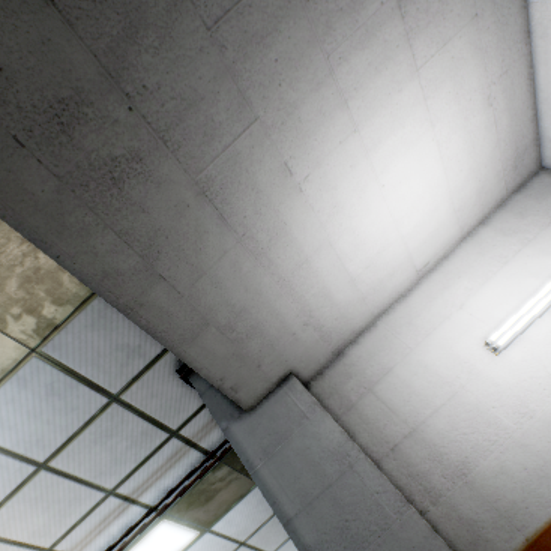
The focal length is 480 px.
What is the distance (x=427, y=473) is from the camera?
117 inches

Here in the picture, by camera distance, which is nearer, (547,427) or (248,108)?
(248,108)

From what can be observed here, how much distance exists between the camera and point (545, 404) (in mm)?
2925

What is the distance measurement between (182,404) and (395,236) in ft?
8.43

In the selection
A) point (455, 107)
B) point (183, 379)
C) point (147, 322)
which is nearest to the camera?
point (147, 322)

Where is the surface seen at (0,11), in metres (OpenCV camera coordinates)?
(-1.01, -0.95, 1.84)

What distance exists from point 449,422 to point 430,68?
7.11 feet

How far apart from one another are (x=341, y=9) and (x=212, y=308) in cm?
170

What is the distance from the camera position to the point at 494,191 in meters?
3.88

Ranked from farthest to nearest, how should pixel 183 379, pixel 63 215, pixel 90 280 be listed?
pixel 183 379, pixel 90 280, pixel 63 215

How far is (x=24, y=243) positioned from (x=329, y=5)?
7.59 ft

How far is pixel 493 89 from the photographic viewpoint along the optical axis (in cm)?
337

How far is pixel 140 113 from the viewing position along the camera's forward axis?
7.38ft

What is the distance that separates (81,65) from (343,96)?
4.51ft

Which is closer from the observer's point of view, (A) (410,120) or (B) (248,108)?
(B) (248,108)

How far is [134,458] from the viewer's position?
4.56 meters

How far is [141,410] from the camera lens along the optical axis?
434cm

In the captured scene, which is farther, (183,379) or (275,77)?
(183,379)

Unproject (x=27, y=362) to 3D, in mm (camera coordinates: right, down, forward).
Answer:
(-1910, 682, 3538)

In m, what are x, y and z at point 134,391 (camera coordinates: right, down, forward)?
(-1.29, 1.06, 4.19)

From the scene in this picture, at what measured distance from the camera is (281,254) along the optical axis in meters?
3.05

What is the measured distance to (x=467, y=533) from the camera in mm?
2665

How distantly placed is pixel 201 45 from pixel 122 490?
4.23 meters
